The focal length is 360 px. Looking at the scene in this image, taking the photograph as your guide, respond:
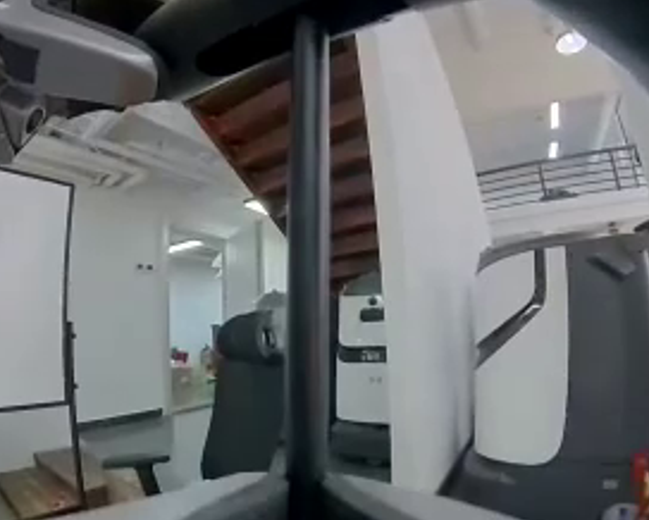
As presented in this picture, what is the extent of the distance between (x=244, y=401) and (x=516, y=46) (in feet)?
21.048

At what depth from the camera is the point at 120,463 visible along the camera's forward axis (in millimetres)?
982

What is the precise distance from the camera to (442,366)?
147.2 cm

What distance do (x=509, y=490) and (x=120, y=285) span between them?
129.35 inches

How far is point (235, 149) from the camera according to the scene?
2662 millimetres

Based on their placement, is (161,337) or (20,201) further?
(161,337)

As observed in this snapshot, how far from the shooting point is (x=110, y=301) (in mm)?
2919

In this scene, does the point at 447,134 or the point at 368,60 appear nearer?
the point at 368,60

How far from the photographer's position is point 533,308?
1169 mm

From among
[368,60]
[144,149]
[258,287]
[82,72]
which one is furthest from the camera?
[258,287]

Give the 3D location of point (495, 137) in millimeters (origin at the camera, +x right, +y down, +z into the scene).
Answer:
(3097, -2270, 6156)

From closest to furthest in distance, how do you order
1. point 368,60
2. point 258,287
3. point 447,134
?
point 368,60 → point 447,134 → point 258,287

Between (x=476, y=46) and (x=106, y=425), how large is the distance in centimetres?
691.6

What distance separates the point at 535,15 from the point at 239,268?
5664mm

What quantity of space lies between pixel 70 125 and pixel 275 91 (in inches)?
68.48

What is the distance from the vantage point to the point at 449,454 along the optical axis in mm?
1476

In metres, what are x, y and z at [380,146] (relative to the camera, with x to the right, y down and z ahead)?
(0.207, -0.419, 1.304)

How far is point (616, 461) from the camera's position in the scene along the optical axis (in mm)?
894

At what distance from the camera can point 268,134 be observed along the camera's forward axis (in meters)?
2.536

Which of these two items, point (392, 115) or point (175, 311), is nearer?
point (392, 115)

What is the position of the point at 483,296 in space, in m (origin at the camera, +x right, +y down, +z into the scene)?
(0.622, 0.137, 1.343)

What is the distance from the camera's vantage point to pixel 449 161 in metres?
2.331

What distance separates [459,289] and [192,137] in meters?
2.253
